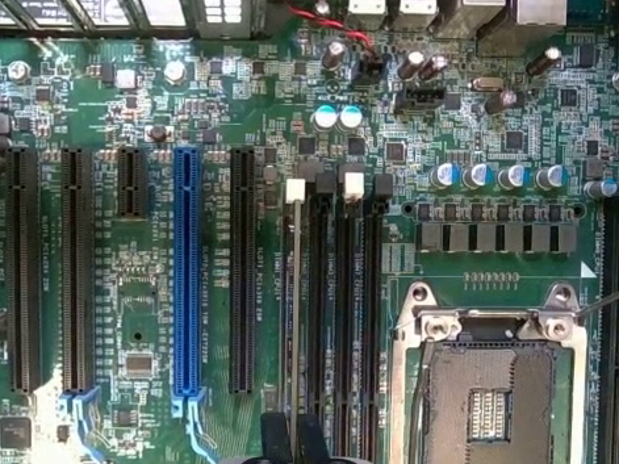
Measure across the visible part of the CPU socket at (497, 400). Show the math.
Real size ~ 7.6 cm
Endpoints: (390, 400), (584, 400)
Apparent size = 584 - 390 = 194 px
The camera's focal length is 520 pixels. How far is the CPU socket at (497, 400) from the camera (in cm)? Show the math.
Depth = focal length * real size / apparent size = 520 * 7.6 / 194 = 20.4 cm
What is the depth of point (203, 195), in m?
0.196
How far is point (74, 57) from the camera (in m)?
0.193
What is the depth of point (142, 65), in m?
0.194
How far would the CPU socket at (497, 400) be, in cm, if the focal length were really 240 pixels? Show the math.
Depth = focal length * real size / apparent size = 240 * 7.6 / 194 = 9.4 cm
